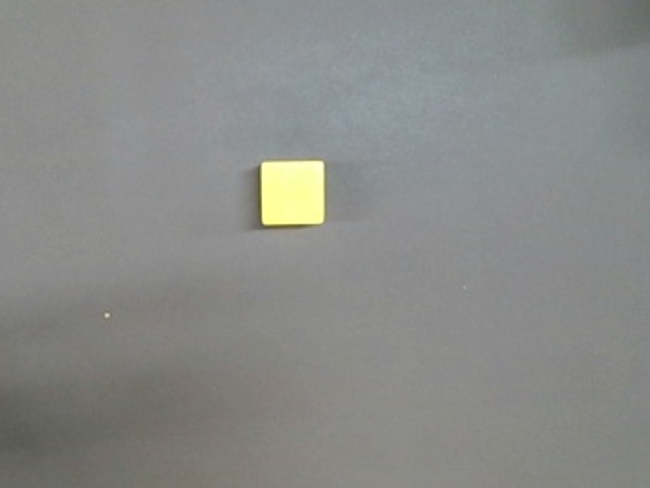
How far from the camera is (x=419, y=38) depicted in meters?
0.60

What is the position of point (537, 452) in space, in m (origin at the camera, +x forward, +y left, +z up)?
(0.645, -0.187, -0.187)

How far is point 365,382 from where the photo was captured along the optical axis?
62.3 centimetres

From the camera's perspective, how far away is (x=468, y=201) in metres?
0.62

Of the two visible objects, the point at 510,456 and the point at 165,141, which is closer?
the point at 165,141

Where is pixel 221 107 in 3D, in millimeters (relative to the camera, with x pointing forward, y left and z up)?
(587, 88, 114)

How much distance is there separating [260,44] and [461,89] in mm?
171

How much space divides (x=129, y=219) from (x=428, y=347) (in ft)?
0.93

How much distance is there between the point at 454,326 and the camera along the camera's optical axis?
2.053ft

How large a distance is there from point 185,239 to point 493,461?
0.34m

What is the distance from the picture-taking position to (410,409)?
0.63 metres

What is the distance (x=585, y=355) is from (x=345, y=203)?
24.9 centimetres

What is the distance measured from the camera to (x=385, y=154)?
60.5 centimetres

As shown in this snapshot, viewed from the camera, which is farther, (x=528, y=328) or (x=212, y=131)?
(x=528, y=328)

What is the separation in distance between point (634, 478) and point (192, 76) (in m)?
0.53

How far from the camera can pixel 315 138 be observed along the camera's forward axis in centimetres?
59.8

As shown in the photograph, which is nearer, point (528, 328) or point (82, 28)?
point (82, 28)

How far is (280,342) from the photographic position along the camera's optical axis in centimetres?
61.2

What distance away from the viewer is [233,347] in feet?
2.00

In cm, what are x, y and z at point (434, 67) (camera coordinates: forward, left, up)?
(60.2, -8.8, 14.5)

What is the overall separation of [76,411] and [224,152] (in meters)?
0.27
